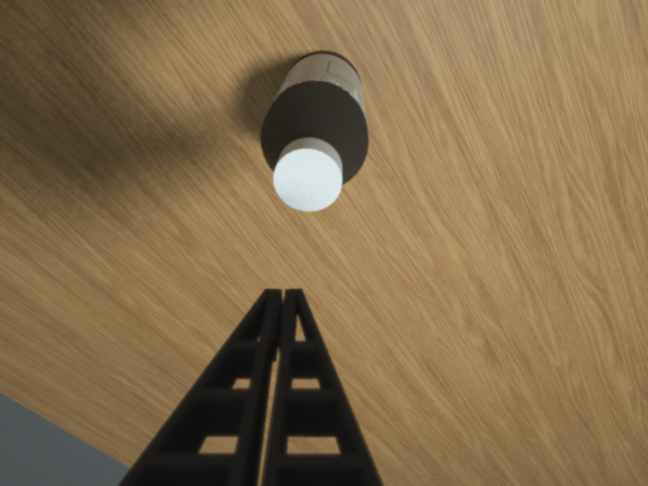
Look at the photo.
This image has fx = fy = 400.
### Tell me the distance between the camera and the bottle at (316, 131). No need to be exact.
183mm

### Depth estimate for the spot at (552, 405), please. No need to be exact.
497mm

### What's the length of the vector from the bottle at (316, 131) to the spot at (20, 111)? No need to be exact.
274mm

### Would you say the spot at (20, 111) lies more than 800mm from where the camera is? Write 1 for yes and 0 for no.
0

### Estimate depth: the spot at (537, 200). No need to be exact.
338mm

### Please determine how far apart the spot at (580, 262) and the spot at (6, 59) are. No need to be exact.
501mm

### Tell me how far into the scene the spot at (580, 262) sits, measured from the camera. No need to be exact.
373mm

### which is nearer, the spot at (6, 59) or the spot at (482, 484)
The spot at (6, 59)

